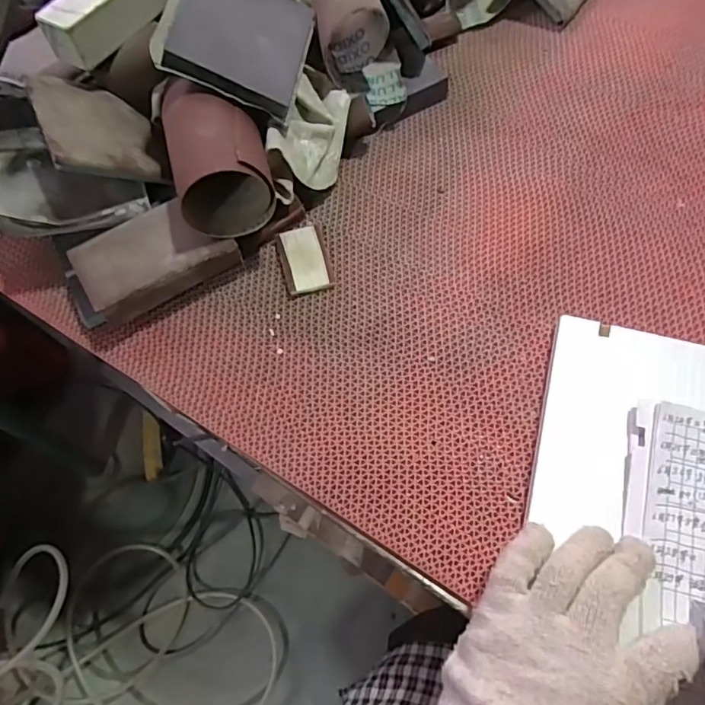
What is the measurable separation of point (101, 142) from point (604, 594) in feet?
1.530

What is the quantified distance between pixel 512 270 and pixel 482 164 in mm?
118

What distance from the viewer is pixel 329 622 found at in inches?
39.60

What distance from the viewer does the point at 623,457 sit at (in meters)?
0.356

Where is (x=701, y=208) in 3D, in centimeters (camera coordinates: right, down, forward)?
(29.7, -12.3, 45.6)

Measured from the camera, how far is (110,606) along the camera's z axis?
40.23 inches

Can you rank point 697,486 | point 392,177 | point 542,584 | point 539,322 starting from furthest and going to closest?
1. point 392,177
2. point 539,322
3. point 697,486
4. point 542,584

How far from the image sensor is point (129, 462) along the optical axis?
42.09 inches

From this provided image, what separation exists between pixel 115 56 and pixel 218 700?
0.982 m

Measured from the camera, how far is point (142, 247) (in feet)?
1.354

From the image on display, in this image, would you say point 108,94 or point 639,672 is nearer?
point 639,672

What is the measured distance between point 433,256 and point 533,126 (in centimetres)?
17.5

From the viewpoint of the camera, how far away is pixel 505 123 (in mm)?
510

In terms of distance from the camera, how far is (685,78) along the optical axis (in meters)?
0.518

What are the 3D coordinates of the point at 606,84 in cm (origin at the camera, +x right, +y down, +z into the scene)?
(24.7, -26.1, 52.4)

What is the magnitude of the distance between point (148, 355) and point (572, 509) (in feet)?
1.077

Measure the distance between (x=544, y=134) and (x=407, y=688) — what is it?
490 mm

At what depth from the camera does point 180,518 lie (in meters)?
1.060

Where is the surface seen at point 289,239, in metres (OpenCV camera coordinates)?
(-0.053, -0.096, 0.457)

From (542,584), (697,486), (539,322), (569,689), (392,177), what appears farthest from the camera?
(392,177)

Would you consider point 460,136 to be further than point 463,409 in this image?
Yes

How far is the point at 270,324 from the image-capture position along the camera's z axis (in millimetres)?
431

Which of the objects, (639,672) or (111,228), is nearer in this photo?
(639,672)
